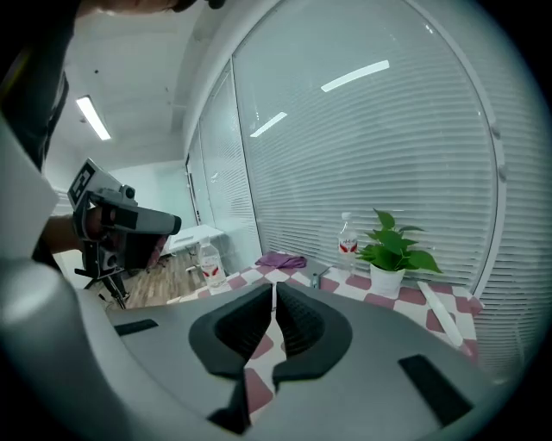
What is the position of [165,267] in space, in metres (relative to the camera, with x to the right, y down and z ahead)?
(-2.348, 1.055, 2.210)

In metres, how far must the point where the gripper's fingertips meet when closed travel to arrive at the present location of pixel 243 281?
0.46

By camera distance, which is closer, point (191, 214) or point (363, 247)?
point (363, 247)

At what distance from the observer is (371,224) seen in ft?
1.28

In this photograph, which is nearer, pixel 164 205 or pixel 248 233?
pixel 248 233

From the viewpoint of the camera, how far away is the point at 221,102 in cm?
94.0

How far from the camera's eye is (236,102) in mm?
760

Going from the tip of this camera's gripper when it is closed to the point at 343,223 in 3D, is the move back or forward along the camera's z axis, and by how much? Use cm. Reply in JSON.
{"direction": "forward", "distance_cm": 28.2}

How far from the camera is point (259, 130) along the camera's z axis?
27.23 inches

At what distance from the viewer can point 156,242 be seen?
5.43 inches

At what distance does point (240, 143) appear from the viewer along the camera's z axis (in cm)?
83.7

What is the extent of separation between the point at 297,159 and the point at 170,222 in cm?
55.9

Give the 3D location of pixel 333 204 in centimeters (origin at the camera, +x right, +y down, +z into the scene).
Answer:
(23.4, -5.5, 48.9)

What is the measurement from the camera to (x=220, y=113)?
0.99 m

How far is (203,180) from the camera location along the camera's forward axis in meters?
1.75

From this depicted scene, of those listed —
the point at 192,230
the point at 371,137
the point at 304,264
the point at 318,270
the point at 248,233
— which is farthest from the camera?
the point at 192,230

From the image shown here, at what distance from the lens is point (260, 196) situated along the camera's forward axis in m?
0.83

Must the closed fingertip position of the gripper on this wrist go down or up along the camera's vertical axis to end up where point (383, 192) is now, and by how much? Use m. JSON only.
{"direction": "up", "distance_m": 0.136}

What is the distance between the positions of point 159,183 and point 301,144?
3635 mm

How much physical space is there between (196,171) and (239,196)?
1.68 meters

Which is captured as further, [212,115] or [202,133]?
[202,133]

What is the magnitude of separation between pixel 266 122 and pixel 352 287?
0.86 m

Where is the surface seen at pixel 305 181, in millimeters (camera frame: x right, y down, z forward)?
(139, -166, 559)

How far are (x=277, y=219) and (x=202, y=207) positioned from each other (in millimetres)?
1960

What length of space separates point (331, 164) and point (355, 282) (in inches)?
17.08

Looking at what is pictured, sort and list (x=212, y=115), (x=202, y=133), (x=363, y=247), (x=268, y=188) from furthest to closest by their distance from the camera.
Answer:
(x=202, y=133) → (x=212, y=115) → (x=268, y=188) → (x=363, y=247)

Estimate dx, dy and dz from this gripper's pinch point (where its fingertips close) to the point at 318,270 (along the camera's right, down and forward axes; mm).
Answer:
(184, 154, 378)
